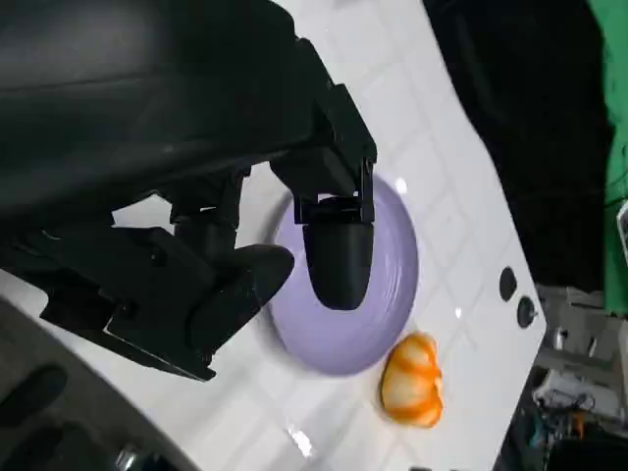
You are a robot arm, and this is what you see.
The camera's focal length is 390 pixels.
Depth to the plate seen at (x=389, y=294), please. 16.8 inches.
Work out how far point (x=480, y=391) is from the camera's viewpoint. 22.8 inches.
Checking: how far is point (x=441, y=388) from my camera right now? 20.1 inches.
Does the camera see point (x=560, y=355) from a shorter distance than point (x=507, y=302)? No.
